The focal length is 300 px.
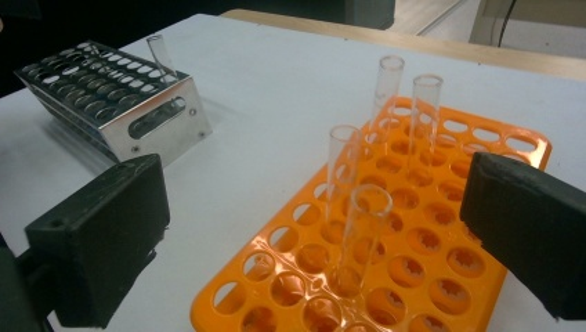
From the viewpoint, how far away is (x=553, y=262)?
6.2 centimetres

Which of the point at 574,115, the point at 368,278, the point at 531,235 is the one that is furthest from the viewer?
the point at 574,115

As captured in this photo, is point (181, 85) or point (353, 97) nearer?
point (181, 85)

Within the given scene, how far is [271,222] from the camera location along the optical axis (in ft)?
0.63

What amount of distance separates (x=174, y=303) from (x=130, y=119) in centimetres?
16.6

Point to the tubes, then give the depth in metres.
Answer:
[387,86], 0.192 metres

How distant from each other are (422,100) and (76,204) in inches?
6.51

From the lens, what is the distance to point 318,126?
1.106 ft

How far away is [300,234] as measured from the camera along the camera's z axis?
0.598 ft

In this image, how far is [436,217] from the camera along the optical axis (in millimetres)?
182

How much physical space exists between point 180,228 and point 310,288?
0.15m

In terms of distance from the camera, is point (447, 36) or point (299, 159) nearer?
point (299, 159)

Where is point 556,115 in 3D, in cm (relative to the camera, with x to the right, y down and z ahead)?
(26.5, -5.0, 29.9)

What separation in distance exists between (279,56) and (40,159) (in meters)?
0.35

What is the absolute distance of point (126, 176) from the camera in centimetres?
7.0

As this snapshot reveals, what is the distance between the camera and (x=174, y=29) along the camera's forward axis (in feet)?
2.10

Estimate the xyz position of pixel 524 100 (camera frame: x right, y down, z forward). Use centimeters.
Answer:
(25.0, -7.1, 32.2)

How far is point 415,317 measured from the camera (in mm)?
141
